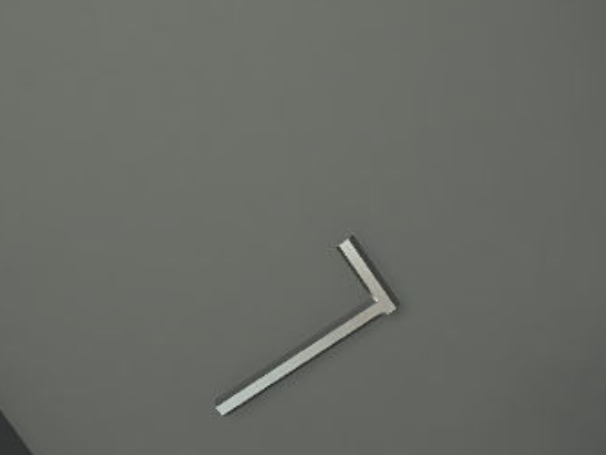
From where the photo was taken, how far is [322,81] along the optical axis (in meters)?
0.225

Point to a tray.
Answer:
(194, 176)

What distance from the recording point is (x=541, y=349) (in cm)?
22.7

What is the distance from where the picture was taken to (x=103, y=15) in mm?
231

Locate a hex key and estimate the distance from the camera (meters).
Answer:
(325, 337), 0.230 meters

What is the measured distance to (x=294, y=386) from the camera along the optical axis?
0.791ft

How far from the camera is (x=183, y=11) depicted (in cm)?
22.7

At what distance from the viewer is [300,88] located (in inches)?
8.89

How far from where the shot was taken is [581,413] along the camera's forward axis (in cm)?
22.9
